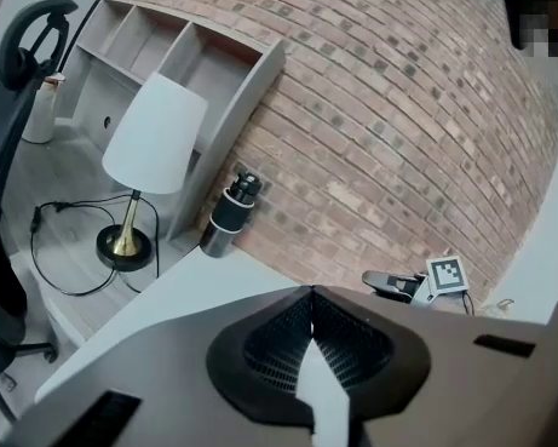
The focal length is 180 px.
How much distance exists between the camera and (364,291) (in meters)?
0.632

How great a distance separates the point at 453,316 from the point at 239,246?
0.623m

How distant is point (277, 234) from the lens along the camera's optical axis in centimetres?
60.5

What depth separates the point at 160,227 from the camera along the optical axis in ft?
1.723

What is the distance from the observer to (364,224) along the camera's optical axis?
552 millimetres

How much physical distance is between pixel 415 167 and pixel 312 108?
38.0 cm

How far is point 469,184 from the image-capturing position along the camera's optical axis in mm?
444

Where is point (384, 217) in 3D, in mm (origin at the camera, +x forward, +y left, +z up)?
(534, -340, 13)

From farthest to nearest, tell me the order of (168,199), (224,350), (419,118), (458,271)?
(168,199)
(419,118)
(458,271)
(224,350)

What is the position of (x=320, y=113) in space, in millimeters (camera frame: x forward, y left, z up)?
(465, -113, 321)

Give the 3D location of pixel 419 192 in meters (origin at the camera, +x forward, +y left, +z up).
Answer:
(0.488, -0.459, 0.094)

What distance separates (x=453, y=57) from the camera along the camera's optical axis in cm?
30.4

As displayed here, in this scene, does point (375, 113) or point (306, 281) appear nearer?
point (375, 113)

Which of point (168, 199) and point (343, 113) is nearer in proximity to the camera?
point (343, 113)

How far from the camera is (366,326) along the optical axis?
0.067m

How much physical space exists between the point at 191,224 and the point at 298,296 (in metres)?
0.595

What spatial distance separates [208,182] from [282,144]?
248mm

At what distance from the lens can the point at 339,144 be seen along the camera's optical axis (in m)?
0.486

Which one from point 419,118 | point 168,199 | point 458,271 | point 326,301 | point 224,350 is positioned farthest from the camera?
point 168,199

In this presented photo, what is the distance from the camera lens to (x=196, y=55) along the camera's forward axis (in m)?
0.405

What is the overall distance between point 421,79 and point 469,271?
2.693 feet

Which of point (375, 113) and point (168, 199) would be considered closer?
point (375, 113)

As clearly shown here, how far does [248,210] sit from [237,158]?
0.598 ft
